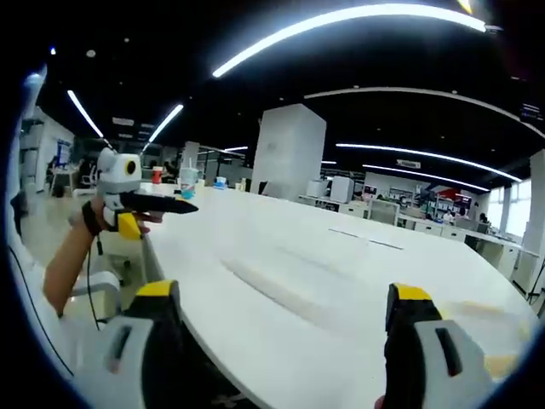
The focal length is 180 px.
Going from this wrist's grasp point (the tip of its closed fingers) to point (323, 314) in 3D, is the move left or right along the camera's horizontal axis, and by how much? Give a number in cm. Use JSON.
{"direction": "right", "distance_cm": 3.5}

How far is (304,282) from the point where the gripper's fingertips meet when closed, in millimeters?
132

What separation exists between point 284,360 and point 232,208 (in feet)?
2.425

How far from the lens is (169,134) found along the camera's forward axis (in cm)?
484.9

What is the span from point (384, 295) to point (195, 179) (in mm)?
902

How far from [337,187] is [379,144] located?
116.73 inches

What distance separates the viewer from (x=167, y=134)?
191.11 inches

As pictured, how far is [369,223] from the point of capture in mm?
911

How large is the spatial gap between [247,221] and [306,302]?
430 millimetres

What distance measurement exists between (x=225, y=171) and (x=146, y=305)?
17.193ft

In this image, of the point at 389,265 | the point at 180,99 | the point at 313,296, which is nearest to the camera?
the point at 313,296

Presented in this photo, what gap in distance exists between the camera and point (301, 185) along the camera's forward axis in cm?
353.8

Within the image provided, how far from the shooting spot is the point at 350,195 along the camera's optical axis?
9.046 ft

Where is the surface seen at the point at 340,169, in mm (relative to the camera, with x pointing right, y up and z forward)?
(1846, 1202, 5428)

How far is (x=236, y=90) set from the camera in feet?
10.252

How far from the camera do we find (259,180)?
3.749 metres

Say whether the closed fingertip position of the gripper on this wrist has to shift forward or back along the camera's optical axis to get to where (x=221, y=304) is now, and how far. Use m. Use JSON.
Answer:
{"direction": "forward", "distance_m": 0.037}

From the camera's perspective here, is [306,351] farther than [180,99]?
No

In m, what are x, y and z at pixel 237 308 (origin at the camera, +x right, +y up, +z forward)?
(-0.048, -0.108, 0.163)

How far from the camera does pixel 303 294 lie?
21.4 centimetres

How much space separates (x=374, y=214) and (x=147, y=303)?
2.631 meters

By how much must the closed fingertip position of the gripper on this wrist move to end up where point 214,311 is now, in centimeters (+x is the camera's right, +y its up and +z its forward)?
(-8.0, -5.1, 2.2)

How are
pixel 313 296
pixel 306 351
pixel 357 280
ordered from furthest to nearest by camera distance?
1. pixel 357 280
2. pixel 313 296
3. pixel 306 351

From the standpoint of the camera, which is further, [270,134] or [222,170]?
[222,170]

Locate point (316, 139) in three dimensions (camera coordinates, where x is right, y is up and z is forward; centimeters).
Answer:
(75.5, 149.6, 372.9)

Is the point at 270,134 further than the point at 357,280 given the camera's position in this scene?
Yes

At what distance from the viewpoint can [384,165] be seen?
5.213m
